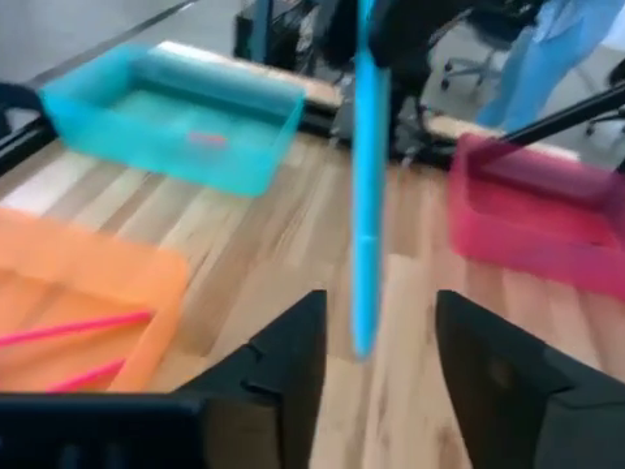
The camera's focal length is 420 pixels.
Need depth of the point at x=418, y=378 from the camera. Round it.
36 centimetres
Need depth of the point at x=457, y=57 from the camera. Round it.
351 centimetres
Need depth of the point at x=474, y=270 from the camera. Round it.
47 centimetres
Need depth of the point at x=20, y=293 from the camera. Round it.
37 centimetres
